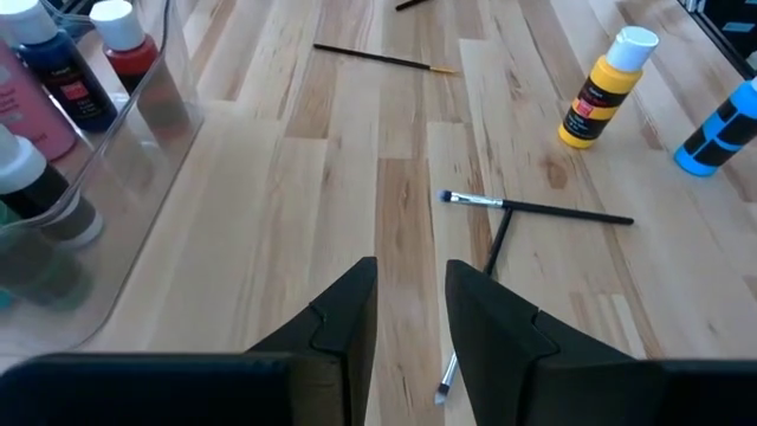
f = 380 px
The thin paintbrush at (387, 59) has a depth from the camera of 0.405 meters.
The span of the small yellow bottle at (616, 72) from edge to edge is 0.031 meters.
In camera coordinates, the small yellow bottle at (616, 72) has a depth of 0.287 meters.
